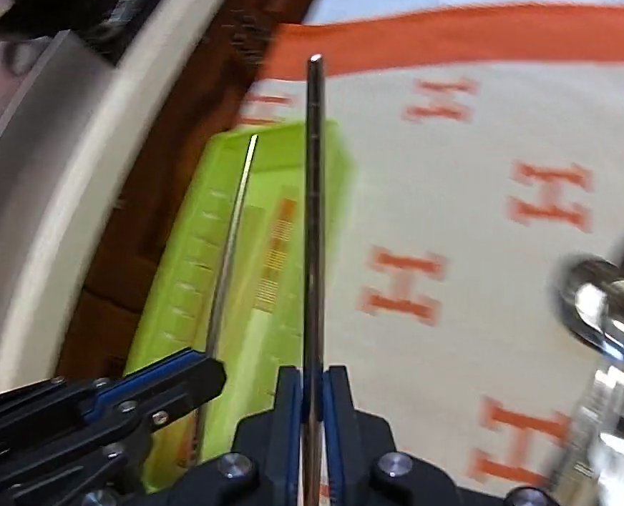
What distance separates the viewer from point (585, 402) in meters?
0.182

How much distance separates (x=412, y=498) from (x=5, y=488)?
11.1 cm

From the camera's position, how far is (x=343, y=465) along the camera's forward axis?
3.16 inches

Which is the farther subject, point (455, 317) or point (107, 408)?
point (455, 317)

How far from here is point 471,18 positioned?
0.332 meters

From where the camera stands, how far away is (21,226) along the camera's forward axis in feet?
1.182

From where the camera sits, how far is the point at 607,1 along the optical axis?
0.273 metres

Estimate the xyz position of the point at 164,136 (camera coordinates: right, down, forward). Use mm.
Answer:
(-165, -131, 460)

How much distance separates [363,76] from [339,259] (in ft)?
0.585

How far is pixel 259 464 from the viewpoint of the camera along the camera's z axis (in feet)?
0.268

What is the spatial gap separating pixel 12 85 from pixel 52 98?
0.505 meters

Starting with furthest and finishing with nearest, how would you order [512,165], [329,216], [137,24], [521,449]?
[137,24]
[329,216]
[512,165]
[521,449]

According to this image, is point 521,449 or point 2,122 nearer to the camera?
point 521,449

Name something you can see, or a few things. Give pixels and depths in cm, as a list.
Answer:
- orange-and-cream cloth (487,115): 28.5 cm

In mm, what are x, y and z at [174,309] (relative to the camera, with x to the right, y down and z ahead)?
(-105, 43, 320)

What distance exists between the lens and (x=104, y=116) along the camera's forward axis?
40.3 centimetres

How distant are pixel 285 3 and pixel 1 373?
2.136ft

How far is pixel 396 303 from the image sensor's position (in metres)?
0.263
